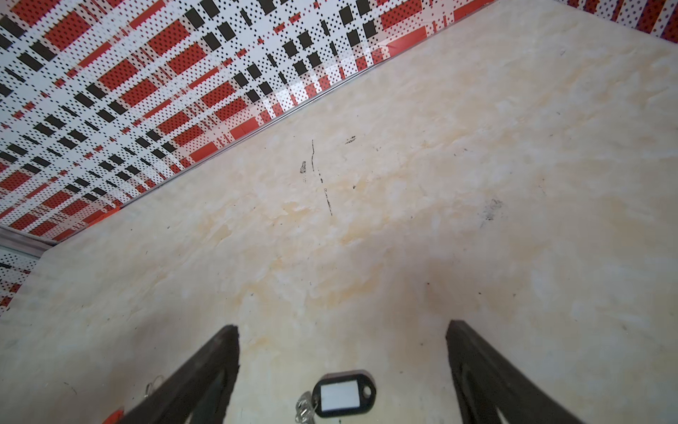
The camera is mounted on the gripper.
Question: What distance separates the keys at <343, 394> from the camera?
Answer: ~17.2 centimeters

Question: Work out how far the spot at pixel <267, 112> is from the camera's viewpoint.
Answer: ~49.6 centimeters

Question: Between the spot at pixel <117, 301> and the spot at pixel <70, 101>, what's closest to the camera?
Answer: The spot at pixel <117, 301>

